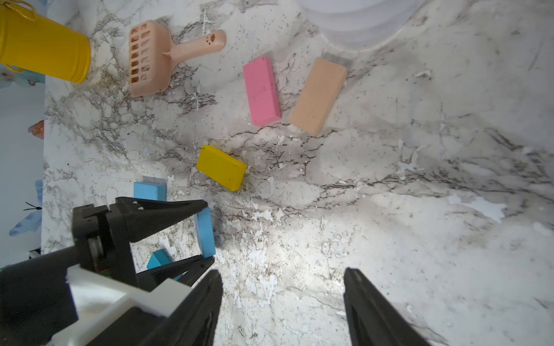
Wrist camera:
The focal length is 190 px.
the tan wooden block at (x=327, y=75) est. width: 31 millimetres
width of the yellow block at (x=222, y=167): 34 millimetres
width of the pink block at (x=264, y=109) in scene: 32 millimetres
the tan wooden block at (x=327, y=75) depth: 174 millimetres
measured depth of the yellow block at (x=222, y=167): 223 millimetres
